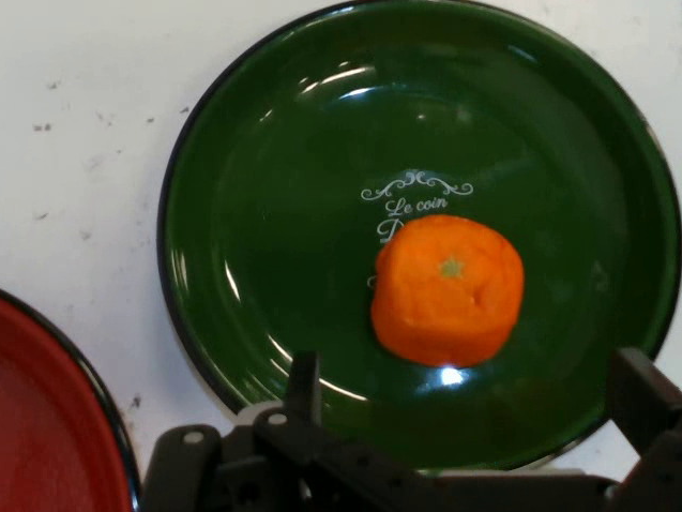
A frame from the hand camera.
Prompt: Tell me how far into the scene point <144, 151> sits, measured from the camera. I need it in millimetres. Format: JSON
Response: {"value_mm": 328}

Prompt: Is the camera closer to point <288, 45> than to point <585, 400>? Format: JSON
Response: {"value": false}

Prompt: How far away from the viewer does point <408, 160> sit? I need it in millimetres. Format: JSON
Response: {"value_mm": 321}

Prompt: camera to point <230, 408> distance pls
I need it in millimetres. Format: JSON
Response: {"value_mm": 260}

